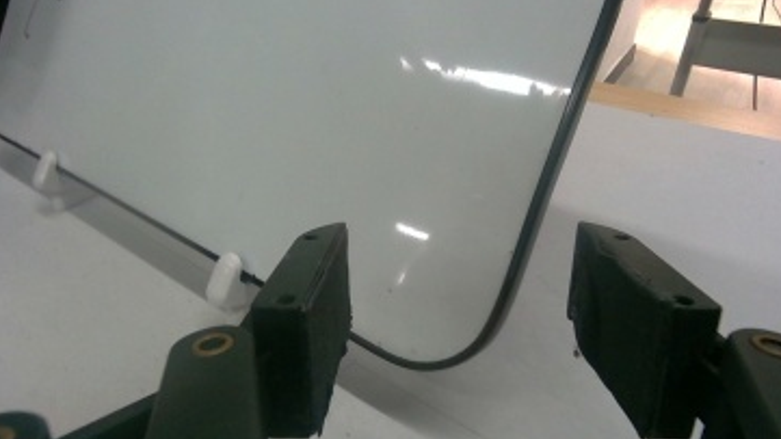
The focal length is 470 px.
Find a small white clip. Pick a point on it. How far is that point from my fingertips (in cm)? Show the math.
Where the fingertips would meet: at (456, 260), depth ≈ 11.2 cm
Small white clip: at (226, 293), depth ≈ 19.7 cm
Ahead = object depth - fingertip depth = 19.7 - 11.2 = 8.5 cm
Right of the fingertips ≈ -9.0 cm
Down from the fingertips ≈ 1.9 cm
Total distance = √(ahead² + right² + down²) = √(8.5² + (-9.0)² + 1.9²) = 12.5 cm
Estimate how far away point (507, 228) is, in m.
0.15
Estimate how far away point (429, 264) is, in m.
0.17
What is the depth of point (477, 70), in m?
0.16
